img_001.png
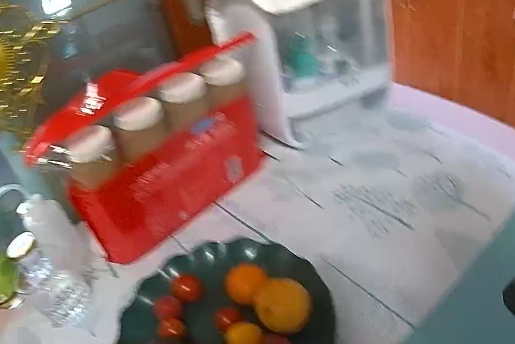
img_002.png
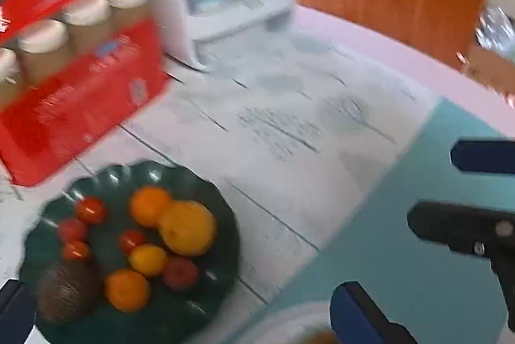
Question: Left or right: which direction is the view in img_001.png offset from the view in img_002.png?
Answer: left

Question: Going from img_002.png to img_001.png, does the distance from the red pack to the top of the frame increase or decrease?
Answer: increase

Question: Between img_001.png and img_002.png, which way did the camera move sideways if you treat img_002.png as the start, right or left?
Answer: left

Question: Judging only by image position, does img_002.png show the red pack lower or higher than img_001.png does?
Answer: higher

